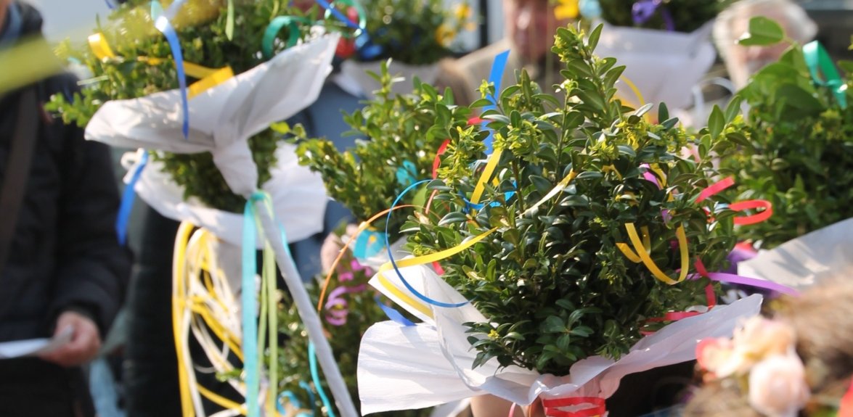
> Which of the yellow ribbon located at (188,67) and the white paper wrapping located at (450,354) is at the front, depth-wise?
white paper wrapping
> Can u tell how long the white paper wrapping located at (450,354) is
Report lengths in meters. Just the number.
0.36
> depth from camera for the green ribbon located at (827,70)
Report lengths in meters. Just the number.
1.64
